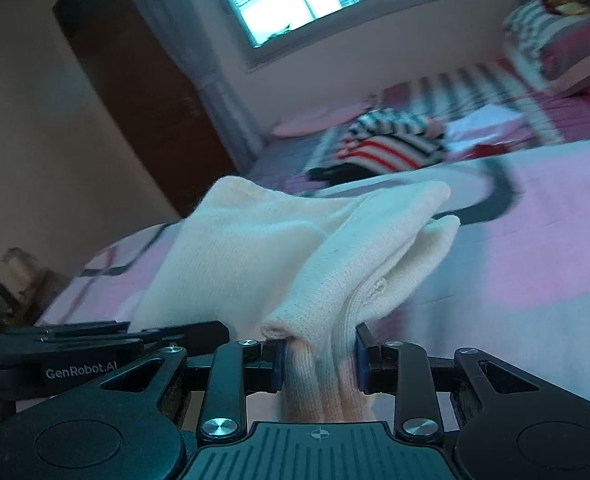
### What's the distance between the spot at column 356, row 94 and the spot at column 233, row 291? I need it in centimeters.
179.2 cm

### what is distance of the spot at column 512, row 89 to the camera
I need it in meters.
0.999 m

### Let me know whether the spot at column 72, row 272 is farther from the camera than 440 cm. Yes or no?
no

